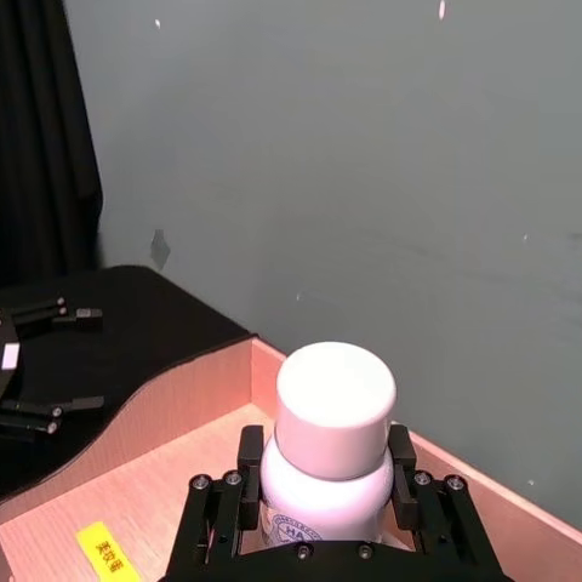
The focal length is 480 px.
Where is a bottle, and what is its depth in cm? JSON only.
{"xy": [325, 469], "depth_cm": 12.9}
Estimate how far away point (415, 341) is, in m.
0.444
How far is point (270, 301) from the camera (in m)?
0.599
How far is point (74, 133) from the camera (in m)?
0.854
